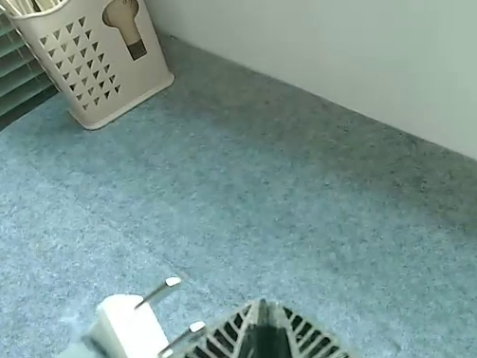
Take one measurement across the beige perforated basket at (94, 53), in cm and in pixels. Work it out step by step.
Actual size ≈ 14.0 cm
Edge pixels: (49, 75), (148, 14)
Size in the image = √((148 − 49)² + (75 − 14)²) = 116 px
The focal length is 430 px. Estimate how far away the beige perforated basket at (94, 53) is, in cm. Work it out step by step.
Depth = focal length × actual size / size in the image = 430 × 14.0 / 116 = 51.9 cm
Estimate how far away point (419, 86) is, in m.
0.461
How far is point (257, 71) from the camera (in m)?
0.609
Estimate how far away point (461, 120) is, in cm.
45.9
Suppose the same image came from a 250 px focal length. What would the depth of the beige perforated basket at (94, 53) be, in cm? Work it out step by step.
Depth = focal length × actual size / size in the image = 250 × 14.0 / 116 = 30.2 cm
